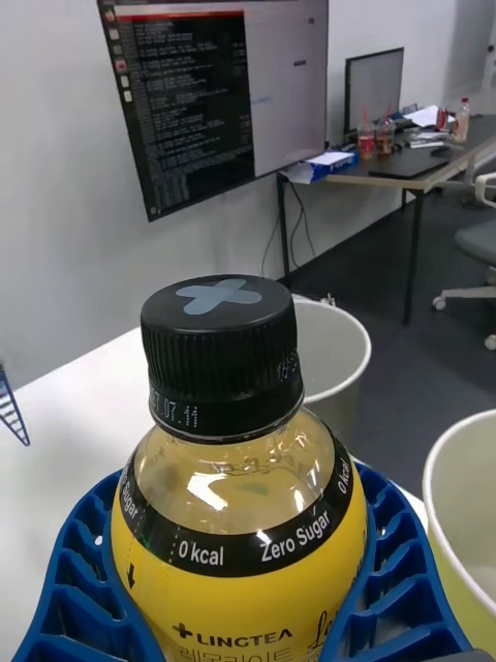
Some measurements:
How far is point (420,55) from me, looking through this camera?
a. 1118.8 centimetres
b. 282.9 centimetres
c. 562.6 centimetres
b. 282.9 centimetres
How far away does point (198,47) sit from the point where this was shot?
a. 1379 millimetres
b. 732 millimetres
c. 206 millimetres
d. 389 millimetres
a. 1379 millimetres
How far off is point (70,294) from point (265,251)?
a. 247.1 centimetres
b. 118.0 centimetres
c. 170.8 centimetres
b. 118.0 centimetres
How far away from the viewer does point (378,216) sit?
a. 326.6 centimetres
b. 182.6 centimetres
a. 326.6 centimetres
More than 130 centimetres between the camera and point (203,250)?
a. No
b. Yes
b. Yes
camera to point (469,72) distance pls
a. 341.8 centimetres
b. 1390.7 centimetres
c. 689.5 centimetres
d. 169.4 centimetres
a. 341.8 centimetres
